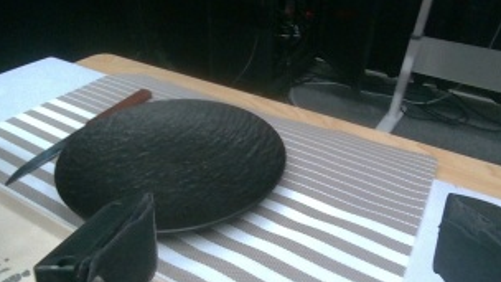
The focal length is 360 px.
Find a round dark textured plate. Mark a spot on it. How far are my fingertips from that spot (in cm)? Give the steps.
Where the fingertips would meet: at (288, 215), depth ≈ 11.2 cm
Round dark textured plate: at (191, 150), depth ≈ 36.4 cm
Ahead = object depth − fingertip depth = 36.4 − 11.2 = 25.2 cm
Right of the fingertips ≈ -7.8 cm
Down from the fingertips ≈ -5.1 cm
Straight-line distance = √(ahead² + right² + down²) = √(25.2² + (-7.8)² + (-5.1)²) = 26.9 cm
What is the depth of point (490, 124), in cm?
170.5
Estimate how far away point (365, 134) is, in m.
0.452
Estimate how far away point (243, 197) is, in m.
0.299
